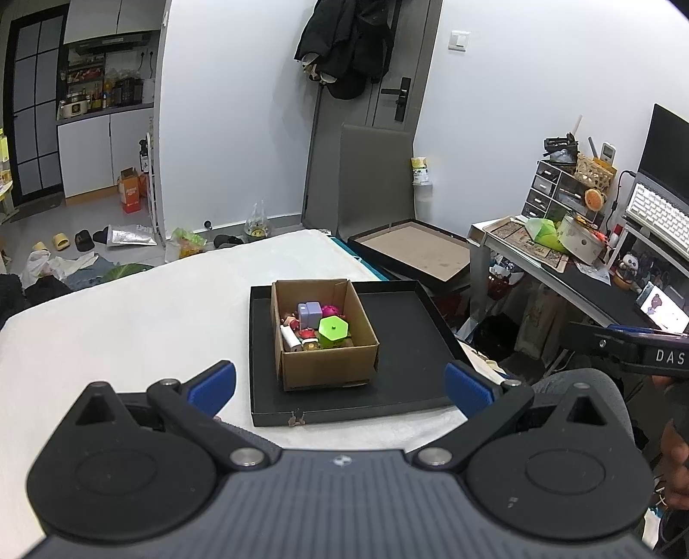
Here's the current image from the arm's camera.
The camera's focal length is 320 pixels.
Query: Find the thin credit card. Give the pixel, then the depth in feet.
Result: The camera can't see the thin credit card from here.
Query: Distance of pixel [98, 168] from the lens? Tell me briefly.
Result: The z-distance from the camera to pixel [98, 168] is 6.7 feet.
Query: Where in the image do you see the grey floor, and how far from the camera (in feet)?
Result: [86, 215], 6.2 feet
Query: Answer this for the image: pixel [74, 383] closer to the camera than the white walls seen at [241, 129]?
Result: Yes
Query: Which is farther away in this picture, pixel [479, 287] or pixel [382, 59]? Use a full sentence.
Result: In terms of distance to the camera, between pixel [479, 287] and pixel [382, 59] the larger belongs to pixel [382, 59].
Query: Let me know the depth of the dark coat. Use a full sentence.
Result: The camera sees the dark coat at a depth of 4.0 feet.
